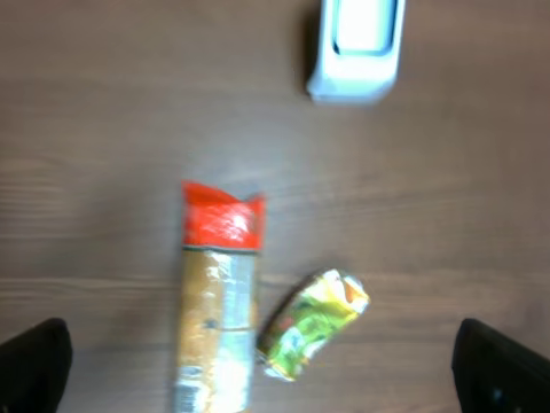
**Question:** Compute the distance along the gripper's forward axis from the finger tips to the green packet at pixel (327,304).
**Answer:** 24.3 centimetres.

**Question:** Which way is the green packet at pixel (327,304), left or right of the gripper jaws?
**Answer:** Right.

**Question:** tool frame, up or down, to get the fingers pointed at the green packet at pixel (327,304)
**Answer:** Down.

